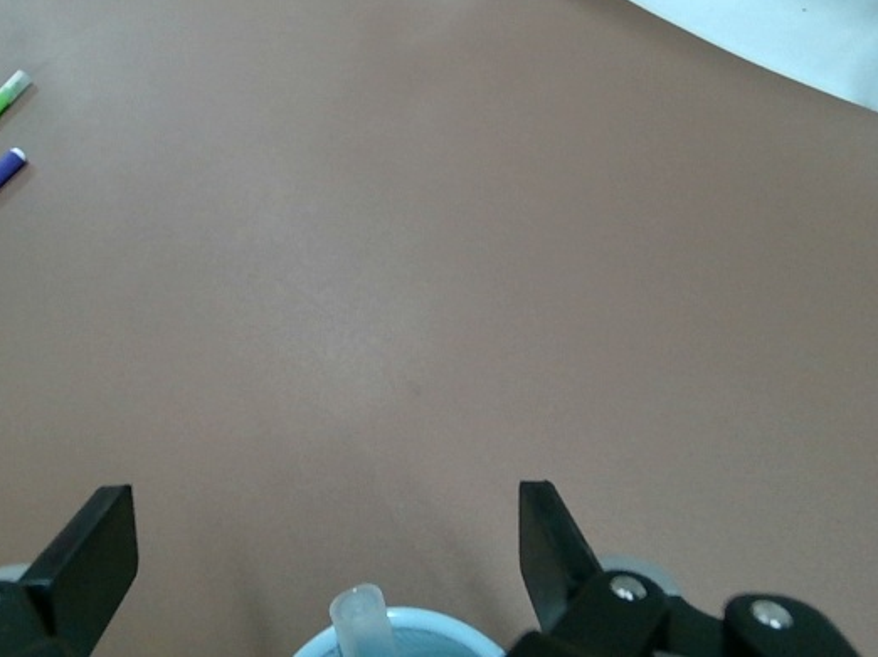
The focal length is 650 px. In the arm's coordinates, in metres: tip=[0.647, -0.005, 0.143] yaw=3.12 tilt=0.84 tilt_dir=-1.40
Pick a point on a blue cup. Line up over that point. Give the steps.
Blue cup: pixel (451, 632)
Going straight down, the gripper lands at: (421, 616)
Offset right in the picture: about 0.023 m
Offset up in the picture: about -0.024 m
Picture right, in the arm's axes = (cos(yaw), sin(yaw)) = (cos(3.12), sin(3.12)) = (-1.000, 0.022)
Picture up, in the arm's axes = (-sin(yaw), cos(yaw)) = (-0.022, -1.000)
Move = offset right * picture right + offset up * picture up = 0.023 * (-1.000, 0.022) + (-0.024) * (-0.022, -1.000) = (-0.022, 0.025) m
Goal = tip + move = (0.647, -0.005) + (-0.022, 0.025) = (0.625, 0.020) m
Distance to move = sqrt((-0.022)^2 + 0.025^2) = 0.033 m
Lined up to begin with (within 0.02 m)? 0.033 >= 0.02, so no
